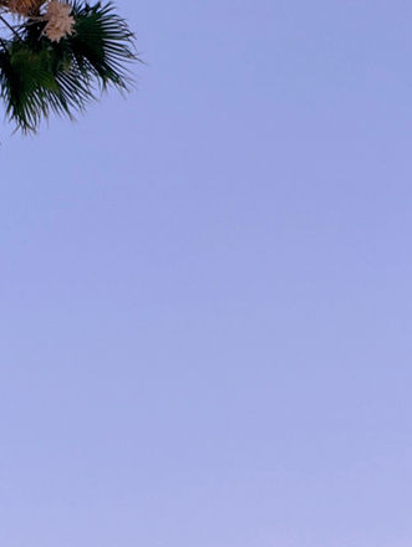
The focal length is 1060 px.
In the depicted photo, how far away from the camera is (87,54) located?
1098cm

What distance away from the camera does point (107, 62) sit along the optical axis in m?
11.0

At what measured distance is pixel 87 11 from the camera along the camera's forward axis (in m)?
11.0

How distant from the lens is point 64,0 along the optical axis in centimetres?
998
